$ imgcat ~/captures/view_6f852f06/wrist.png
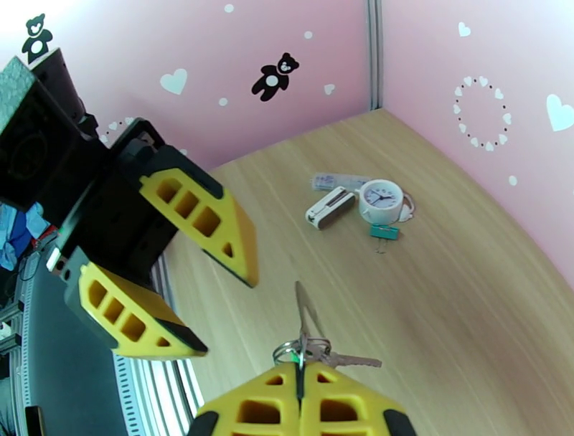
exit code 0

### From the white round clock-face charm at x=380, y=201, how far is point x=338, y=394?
529 mm.

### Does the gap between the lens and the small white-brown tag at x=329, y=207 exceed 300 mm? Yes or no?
Yes.

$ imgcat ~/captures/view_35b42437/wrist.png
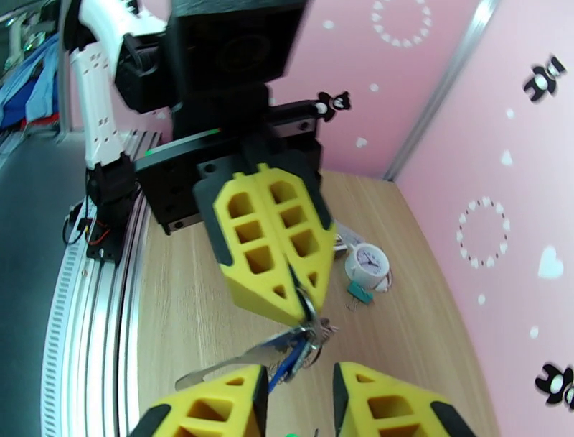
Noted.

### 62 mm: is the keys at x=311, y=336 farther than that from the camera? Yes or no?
Yes.

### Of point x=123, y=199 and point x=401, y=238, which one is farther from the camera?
Point x=401, y=238.

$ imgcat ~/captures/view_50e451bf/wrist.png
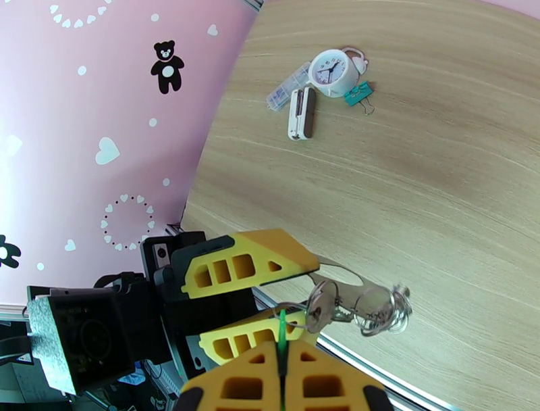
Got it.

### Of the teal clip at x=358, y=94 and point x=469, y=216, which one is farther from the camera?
The teal clip at x=358, y=94.

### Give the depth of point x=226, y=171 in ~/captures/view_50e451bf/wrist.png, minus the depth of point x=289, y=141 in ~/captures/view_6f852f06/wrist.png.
-133 mm.

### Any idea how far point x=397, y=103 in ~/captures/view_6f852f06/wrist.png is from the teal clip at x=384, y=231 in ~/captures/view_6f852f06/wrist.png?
474 mm.

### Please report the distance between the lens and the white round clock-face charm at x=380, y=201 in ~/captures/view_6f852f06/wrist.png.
568 mm.

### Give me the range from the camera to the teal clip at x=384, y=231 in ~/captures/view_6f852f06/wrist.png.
545 mm.

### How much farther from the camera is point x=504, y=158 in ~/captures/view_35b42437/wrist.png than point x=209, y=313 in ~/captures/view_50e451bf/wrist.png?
418 mm.

